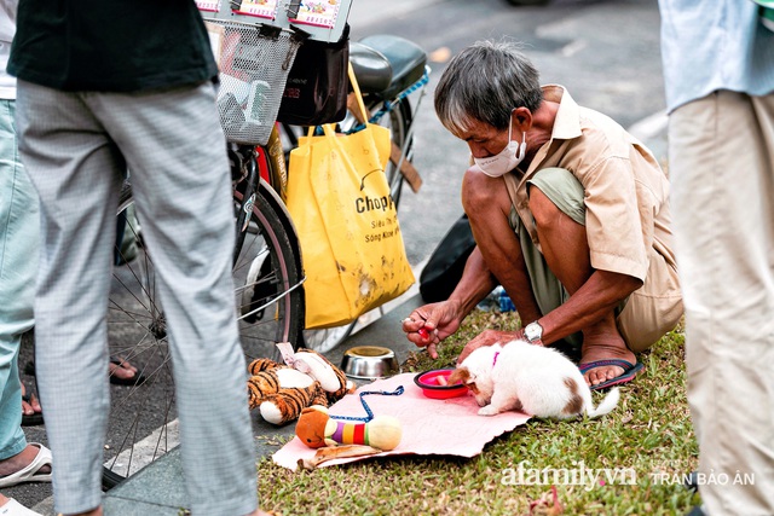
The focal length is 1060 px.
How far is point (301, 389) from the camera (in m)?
3.432
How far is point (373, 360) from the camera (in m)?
3.816
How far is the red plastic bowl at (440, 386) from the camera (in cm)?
350.4
